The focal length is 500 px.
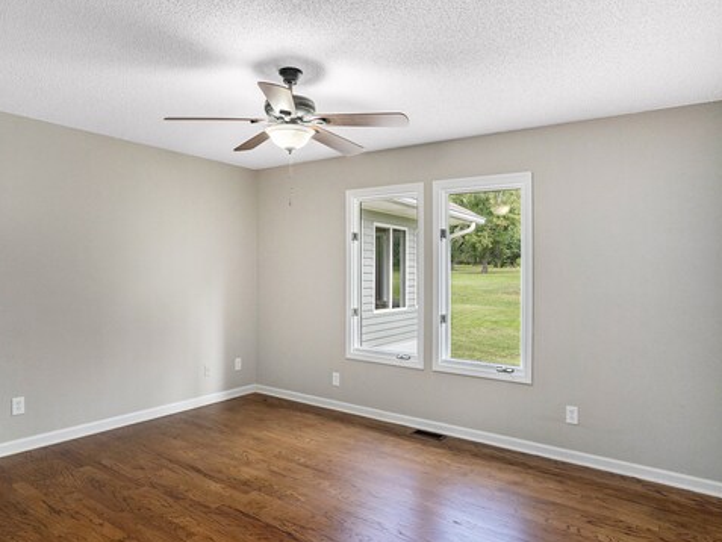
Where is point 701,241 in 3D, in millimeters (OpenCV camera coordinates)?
(2250, -196, 3380)

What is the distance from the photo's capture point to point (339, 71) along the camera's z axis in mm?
2921

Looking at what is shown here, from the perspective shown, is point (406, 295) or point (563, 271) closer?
point (563, 271)

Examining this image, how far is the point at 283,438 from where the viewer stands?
4.27 meters

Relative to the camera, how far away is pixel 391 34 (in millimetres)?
2464

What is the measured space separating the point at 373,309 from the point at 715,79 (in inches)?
134

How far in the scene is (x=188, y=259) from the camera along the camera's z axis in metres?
5.10

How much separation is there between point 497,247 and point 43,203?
3703 mm

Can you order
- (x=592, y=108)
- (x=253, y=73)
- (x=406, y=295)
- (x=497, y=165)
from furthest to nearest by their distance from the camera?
(x=406, y=295)
(x=497, y=165)
(x=592, y=108)
(x=253, y=73)

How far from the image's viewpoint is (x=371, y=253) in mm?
5431

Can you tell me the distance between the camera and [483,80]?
305 centimetres

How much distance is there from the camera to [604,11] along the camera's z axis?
2234mm

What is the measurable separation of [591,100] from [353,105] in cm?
159

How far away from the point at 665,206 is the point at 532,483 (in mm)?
2091

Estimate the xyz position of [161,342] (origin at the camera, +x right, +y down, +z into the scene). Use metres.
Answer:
(-1.94, 0.70, 4.86)

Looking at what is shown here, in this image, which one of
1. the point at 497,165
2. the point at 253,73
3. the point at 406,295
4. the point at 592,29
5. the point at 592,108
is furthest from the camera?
the point at 406,295

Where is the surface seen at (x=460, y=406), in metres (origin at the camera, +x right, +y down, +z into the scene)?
(0.86, 1.17, 4.37)

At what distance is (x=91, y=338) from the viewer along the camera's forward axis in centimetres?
430

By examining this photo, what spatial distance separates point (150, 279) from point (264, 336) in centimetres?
152

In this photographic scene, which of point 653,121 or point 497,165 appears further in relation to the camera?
point 497,165

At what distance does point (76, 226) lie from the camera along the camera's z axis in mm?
4176

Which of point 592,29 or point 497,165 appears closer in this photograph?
point 592,29

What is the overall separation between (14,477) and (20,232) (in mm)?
1769
